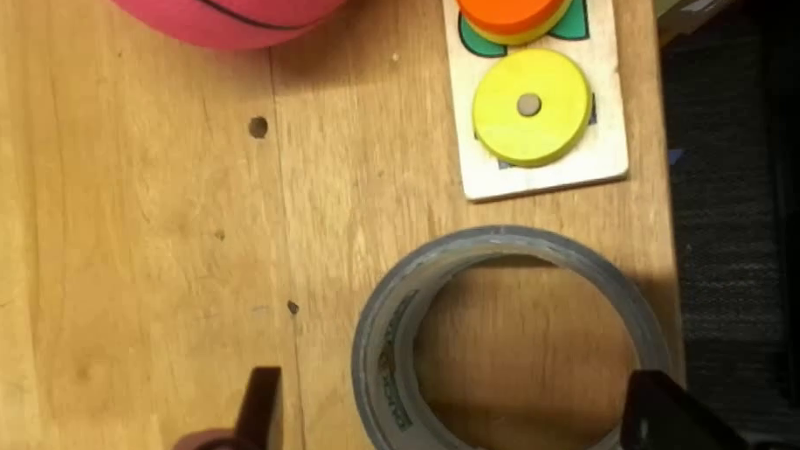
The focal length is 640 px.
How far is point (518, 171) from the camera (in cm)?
21.8
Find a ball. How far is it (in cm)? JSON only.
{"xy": [213, 15], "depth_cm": 19.4}
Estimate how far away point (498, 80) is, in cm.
20.9
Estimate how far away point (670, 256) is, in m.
0.211
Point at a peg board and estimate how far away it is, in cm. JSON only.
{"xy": [582, 38], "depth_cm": 20.7}
